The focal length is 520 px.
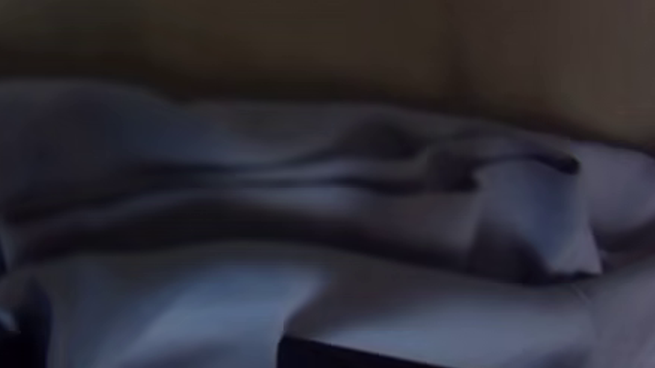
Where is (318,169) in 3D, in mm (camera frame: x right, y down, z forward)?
(-2, -4, 125)

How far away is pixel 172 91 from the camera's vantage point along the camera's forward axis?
123 millimetres

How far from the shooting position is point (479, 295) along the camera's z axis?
14.9 centimetres

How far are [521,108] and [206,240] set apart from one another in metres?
0.143

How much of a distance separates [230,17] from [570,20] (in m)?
0.177

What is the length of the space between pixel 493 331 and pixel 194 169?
4.13 inches

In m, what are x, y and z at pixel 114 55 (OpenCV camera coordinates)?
(-0.050, -0.032, 0.115)

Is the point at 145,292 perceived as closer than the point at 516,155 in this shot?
Yes

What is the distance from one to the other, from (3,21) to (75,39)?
0.018 metres

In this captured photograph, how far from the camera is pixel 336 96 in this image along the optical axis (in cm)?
14.9

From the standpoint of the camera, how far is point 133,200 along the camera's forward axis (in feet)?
0.338

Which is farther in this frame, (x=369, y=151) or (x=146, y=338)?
(x=369, y=151)

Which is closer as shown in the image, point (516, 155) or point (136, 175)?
point (136, 175)

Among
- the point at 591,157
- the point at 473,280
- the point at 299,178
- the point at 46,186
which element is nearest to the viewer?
the point at 46,186

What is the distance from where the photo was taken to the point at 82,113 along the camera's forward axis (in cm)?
9.5

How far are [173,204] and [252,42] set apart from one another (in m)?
0.053

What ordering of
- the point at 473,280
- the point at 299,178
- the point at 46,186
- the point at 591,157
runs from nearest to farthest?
the point at 46,186 → the point at 299,178 → the point at 473,280 → the point at 591,157

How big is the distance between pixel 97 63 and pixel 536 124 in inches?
6.62

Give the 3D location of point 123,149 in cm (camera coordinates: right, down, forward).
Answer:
(-4.2, -0.7, 10.2)

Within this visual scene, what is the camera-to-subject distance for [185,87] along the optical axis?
0.125 m

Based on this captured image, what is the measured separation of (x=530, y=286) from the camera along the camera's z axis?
6.45 inches

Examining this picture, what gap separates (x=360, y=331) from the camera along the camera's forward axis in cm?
13.1

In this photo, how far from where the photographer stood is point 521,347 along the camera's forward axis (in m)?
0.161
